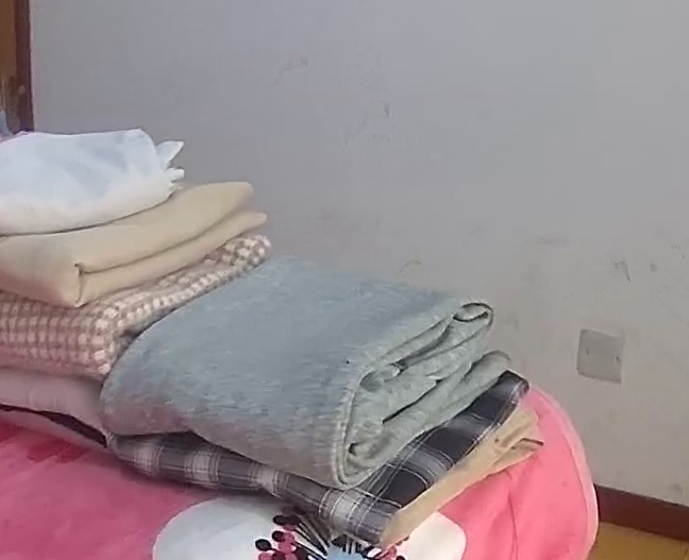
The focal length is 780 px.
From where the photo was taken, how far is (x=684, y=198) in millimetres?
1242

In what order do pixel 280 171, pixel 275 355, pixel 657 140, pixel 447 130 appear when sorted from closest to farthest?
pixel 275 355 < pixel 657 140 < pixel 447 130 < pixel 280 171

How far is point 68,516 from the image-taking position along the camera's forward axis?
53.4 cm

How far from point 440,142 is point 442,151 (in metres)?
0.017

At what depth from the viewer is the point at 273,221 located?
1760 mm

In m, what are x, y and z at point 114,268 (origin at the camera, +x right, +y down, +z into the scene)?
(-0.178, -0.015, 0.603)

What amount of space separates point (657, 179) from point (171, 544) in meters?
1.063

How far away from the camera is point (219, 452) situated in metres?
0.529

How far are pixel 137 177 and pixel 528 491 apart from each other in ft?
1.392

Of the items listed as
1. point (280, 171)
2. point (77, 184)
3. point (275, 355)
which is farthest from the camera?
point (280, 171)

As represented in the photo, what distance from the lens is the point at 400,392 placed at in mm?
521

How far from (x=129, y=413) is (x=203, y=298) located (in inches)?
4.75

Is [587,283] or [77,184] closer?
[77,184]

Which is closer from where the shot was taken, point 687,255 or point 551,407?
point 551,407

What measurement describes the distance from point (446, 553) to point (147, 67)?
165.2 centimetres

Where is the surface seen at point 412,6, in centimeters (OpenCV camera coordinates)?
(11.6, -53.2, 147.0)

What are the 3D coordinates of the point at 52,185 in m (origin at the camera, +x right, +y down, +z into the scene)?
(-0.243, -0.088, 0.635)

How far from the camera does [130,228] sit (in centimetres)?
63.0

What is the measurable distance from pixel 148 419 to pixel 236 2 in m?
1.379

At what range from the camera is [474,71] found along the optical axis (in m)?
1.423

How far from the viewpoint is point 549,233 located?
1.398 meters

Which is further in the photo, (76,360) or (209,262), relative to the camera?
(209,262)

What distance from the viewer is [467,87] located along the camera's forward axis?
143.8cm
